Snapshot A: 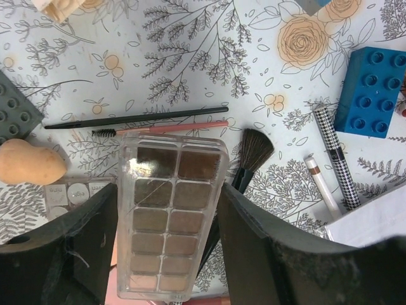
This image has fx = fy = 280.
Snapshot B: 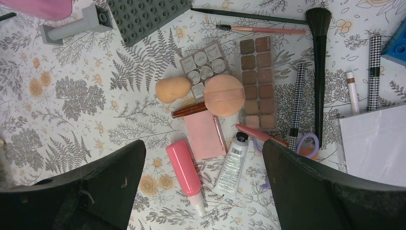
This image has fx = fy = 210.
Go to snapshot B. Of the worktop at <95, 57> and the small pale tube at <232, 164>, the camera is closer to the small pale tube.
